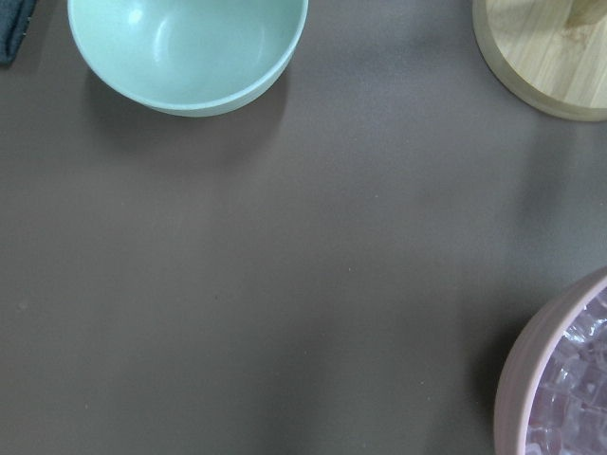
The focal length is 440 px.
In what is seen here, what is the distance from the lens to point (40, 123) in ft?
0.97

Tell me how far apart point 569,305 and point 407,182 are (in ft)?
0.42

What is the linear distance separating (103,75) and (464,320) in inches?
10.17

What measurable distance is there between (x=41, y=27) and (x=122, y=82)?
0.11 m

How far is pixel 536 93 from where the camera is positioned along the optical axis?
287mm

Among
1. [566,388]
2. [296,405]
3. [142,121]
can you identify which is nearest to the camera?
[566,388]

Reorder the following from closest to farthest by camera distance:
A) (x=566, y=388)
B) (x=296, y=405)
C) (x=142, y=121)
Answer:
(x=566, y=388) → (x=296, y=405) → (x=142, y=121)

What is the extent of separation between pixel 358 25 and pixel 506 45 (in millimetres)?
99

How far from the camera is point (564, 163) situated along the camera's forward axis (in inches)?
11.42

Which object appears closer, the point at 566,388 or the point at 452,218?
the point at 566,388

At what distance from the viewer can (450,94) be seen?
0.30m

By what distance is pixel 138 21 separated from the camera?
28.6cm

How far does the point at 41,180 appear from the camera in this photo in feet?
0.95

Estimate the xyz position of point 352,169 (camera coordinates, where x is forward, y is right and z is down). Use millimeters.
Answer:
(291, 32, -38)

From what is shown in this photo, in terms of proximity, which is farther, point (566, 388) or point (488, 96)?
point (488, 96)

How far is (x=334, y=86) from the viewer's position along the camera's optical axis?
0.973ft

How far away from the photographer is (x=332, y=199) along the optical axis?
28.9cm

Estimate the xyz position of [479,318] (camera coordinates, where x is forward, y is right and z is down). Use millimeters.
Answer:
(279, 111, 59)

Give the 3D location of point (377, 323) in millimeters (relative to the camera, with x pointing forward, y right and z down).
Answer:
(280, 46, 62)

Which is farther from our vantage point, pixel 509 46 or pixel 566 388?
pixel 509 46

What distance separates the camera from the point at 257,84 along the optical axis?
0.24 metres

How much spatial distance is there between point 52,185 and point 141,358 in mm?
129

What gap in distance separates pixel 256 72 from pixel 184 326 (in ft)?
0.56
